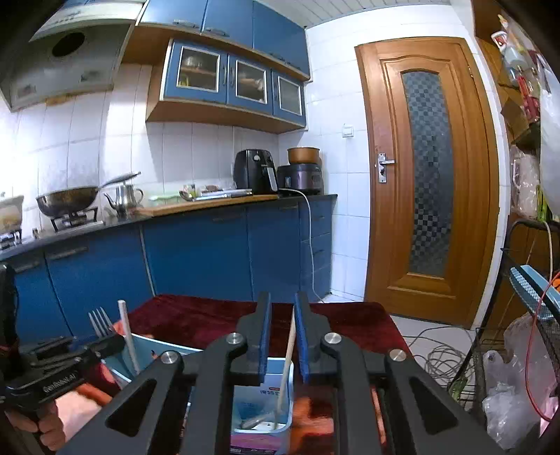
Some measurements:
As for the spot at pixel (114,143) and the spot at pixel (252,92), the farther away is the spot at pixel (252,92).
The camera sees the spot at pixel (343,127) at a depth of 1302 millimeters.
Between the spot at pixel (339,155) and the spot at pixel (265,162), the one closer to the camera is the spot at pixel (265,162).
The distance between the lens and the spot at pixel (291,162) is 1404 millimeters.
